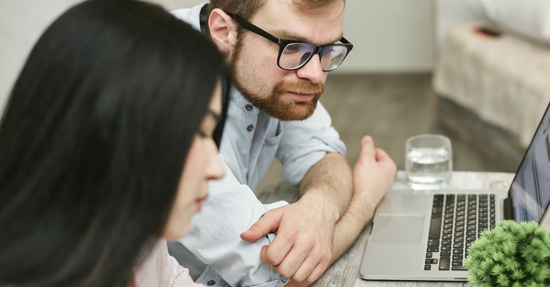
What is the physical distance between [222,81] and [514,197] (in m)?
0.70

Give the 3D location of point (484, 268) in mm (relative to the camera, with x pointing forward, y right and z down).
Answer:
(661, 226, 134)

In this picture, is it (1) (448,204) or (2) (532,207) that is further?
(1) (448,204)

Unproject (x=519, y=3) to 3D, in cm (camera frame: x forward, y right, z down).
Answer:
(231, 92, -53)

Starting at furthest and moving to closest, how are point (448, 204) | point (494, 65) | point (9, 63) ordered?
1. point (494, 65)
2. point (9, 63)
3. point (448, 204)

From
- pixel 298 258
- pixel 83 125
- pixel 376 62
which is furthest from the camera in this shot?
pixel 376 62

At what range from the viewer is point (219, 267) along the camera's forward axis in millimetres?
1007

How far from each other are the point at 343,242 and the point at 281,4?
44 cm

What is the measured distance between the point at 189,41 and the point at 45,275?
255mm

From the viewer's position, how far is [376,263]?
39.2 inches

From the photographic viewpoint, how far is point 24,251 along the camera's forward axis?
1.78 ft

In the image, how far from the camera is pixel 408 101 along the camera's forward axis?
3713mm

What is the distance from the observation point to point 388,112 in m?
3.58

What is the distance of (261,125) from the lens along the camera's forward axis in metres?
1.33

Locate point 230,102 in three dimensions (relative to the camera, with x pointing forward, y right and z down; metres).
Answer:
(1.23, -0.09, -0.08)

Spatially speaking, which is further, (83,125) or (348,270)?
(348,270)

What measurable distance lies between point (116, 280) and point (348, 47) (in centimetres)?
77

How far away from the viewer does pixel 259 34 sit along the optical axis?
1.15m

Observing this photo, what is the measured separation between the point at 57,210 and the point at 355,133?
2.81 m

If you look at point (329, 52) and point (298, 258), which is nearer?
point (298, 258)

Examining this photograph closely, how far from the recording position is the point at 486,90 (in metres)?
2.48

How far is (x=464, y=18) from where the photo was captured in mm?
3012

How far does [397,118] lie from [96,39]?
3013mm
